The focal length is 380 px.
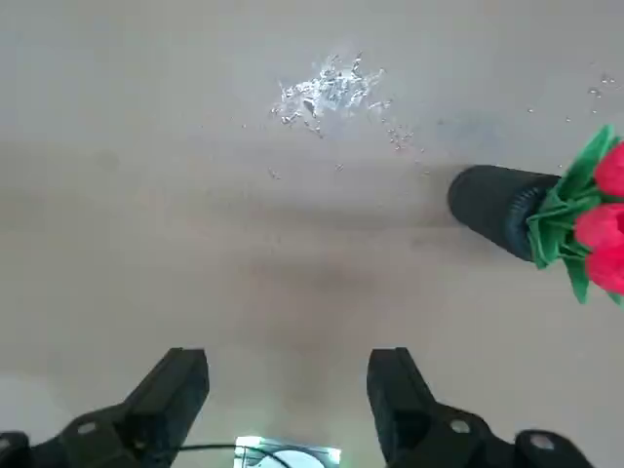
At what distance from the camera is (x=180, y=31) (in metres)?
0.53

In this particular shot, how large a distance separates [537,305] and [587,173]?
0.37 m

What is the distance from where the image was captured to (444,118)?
1.815ft

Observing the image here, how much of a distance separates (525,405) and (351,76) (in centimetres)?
63.8

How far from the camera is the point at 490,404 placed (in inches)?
26.46

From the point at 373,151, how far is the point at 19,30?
53.5cm

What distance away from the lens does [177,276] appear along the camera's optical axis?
2.038ft

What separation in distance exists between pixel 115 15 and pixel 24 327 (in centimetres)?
53.5

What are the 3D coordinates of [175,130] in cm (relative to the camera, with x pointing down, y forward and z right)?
(-16.2, 56.4, -20.9)

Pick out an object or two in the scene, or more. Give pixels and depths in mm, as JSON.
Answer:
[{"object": "vase", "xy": [491, 208], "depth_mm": 436}]

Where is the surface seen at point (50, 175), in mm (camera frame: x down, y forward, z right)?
(-99, 584, -413)

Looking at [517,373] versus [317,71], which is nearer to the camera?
[317,71]

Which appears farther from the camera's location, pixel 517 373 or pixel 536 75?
pixel 517 373

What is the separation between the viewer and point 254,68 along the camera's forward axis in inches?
21.31

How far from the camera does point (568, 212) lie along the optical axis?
326 mm

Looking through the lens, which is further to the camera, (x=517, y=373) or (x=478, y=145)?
(x=517, y=373)

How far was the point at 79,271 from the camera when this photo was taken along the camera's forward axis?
24.51 inches

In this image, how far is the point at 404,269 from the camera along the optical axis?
612mm
